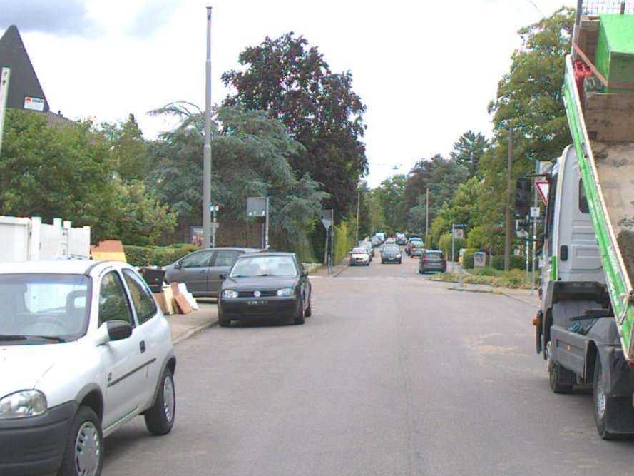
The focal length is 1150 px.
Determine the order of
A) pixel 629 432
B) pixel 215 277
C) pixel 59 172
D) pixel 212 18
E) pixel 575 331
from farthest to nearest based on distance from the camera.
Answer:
1. pixel 212 18
2. pixel 215 277
3. pixel 59 172
4. pixel 575 331
5. pixel 629 432

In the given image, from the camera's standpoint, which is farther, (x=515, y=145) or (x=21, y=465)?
(x=515, y=145)

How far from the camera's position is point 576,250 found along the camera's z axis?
12126 millimetres

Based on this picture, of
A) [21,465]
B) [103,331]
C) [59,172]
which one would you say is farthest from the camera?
[59,172]

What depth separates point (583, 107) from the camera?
33.5ft

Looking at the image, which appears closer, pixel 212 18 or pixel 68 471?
pixel 68 471

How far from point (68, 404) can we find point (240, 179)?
211 ft

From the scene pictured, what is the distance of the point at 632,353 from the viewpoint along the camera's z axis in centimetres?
785

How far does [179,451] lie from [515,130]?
67.2 meters

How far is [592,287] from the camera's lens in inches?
477

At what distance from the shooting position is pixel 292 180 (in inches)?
2982

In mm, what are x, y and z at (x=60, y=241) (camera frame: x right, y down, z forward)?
(-4279, 59, 19780)

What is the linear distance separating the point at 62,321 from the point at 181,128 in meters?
62.6

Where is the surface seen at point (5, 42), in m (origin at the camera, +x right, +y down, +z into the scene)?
(-2.88, -1.73, 10.95)

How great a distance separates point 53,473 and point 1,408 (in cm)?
48

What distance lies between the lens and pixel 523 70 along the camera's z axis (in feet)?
236

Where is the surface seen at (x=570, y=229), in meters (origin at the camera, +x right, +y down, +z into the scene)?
(2.70, -0.09, 12.14)

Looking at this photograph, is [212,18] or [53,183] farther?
[212,18]

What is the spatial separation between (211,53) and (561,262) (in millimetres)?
28741

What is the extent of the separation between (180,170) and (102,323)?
207 ft

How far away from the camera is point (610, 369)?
29.2 feet

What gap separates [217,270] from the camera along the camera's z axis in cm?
3125

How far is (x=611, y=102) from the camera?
33.6ft
